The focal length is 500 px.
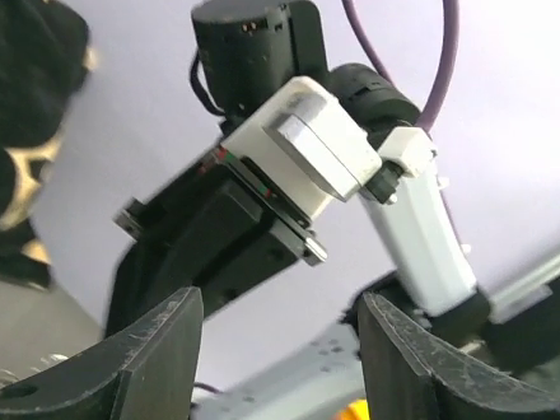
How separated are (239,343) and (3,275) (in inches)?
15.61

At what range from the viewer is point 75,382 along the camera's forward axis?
3.02 inches

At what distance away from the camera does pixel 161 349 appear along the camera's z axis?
0.314 ft

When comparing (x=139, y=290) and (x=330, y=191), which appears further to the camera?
(x=139, y=290)

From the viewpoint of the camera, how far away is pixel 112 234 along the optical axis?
2.601ft

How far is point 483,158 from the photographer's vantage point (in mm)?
783

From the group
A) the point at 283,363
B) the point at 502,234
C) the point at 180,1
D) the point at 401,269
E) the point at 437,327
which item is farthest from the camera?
the point at 502,234

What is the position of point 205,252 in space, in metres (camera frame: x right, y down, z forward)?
(-0.035, 0.020, 0.237)

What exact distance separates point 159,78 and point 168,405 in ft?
2.274

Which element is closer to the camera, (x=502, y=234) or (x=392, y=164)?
(x=392, y=164)

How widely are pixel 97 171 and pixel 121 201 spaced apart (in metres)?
0.058

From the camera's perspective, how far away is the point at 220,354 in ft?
2.844

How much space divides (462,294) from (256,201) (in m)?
0.294

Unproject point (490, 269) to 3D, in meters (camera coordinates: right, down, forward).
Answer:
(0.360, 0.101, 0.841)

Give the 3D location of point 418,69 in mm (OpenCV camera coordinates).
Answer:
(202, -205, 739)

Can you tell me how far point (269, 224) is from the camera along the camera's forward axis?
9.43 inches

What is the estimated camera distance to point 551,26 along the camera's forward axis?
729 mm

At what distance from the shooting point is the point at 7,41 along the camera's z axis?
0.514m

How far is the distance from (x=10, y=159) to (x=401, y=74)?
1.735ft

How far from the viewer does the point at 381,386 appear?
9.8 cm

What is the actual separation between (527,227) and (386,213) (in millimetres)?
546

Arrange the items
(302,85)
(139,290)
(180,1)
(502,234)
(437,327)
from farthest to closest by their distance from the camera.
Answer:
(502,234), (180,1), (437,327), (139,290), (302,85)

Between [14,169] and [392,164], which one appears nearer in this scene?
[392,164]
